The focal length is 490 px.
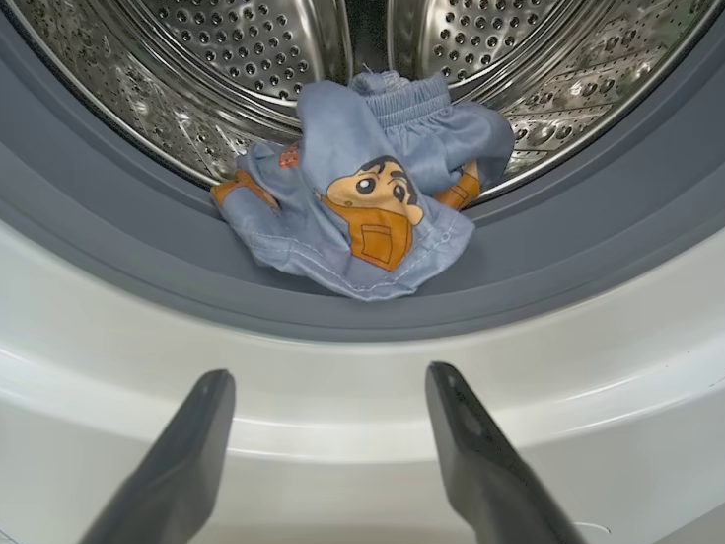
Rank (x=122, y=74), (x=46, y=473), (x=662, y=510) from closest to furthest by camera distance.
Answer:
(x=46, y=473)
(x=662, y=510)
(x=122, y=74)

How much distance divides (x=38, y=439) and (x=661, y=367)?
12.48 inches

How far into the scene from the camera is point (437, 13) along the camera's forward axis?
485mm

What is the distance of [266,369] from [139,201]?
3.80 inches

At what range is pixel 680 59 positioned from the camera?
0.228m

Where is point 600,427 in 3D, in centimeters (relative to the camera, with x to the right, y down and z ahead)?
(12.5, 8.2, 25.5)

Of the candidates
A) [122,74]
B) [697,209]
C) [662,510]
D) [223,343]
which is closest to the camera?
[697,209]

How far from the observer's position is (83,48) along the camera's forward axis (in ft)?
1.328

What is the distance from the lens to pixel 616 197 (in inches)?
8.61

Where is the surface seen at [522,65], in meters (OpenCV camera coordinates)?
(0.164, -0.212, 0.512)

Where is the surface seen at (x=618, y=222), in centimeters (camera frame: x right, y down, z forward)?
(10.9, -2.1, 21.0)

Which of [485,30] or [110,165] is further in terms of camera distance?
[485,30]

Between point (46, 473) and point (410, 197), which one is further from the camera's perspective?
point (46, 473)

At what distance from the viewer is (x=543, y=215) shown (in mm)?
242

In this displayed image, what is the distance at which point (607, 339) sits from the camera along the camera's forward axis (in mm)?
226

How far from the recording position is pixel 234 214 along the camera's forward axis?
229 millimetres

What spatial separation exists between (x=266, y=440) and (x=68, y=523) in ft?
0.618

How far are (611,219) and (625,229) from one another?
13 mm

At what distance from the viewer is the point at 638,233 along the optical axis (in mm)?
198

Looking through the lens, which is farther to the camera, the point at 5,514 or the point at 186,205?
the point at 5,514

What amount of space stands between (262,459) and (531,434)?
0.483 ft

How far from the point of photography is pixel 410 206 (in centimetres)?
20.5

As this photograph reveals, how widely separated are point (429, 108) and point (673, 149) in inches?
4.28
